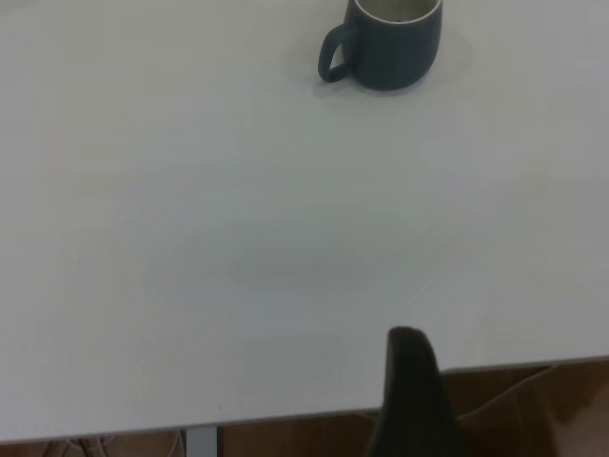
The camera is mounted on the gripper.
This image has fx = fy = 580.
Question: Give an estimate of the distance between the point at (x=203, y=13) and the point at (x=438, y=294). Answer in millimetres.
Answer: about 379 millimetres

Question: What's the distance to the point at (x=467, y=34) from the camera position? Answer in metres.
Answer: about 0.594 metres

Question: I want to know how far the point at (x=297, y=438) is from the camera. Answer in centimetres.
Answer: about 105.8 centimetres

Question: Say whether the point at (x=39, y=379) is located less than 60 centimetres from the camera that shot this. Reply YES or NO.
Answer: YES

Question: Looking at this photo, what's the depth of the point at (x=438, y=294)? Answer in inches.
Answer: about 19.0 inches

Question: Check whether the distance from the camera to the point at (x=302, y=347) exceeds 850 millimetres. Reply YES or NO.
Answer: NO

